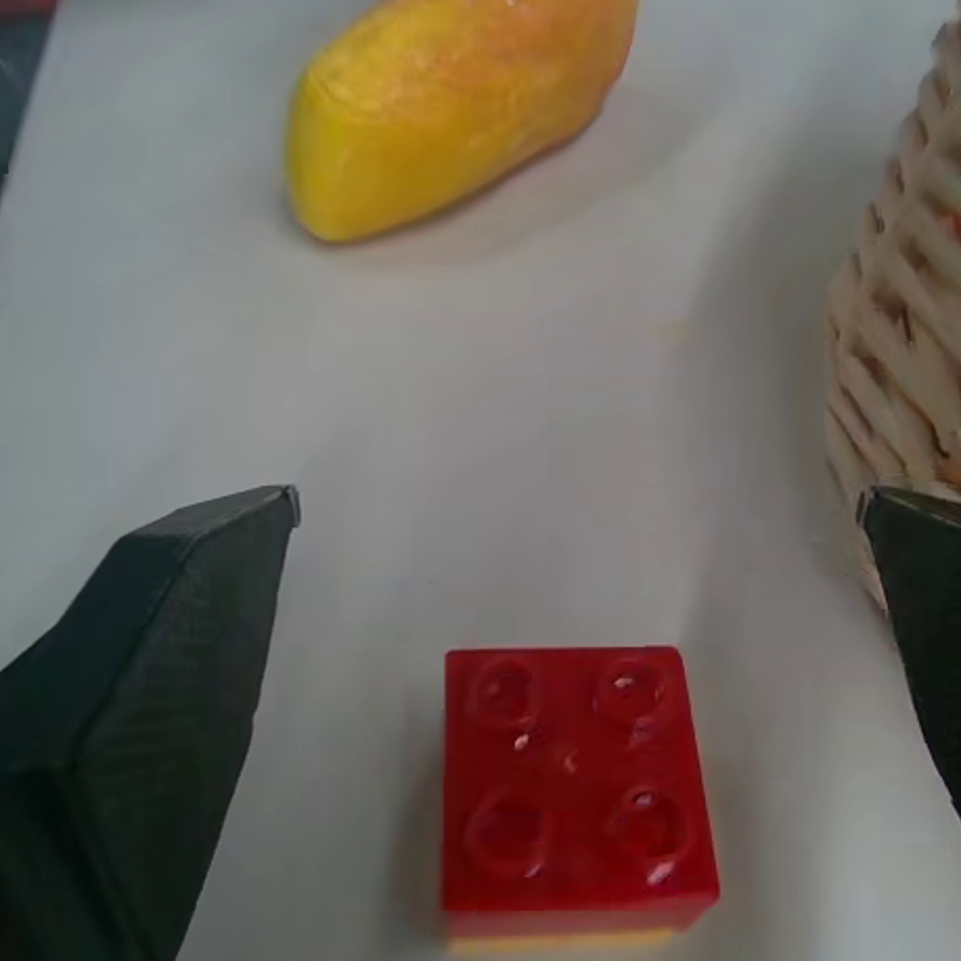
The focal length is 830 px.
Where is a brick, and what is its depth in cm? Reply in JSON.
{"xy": [578, 790], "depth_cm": 10.2}
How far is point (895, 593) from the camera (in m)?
0.09
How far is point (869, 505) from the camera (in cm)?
10.1
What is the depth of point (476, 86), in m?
0.18
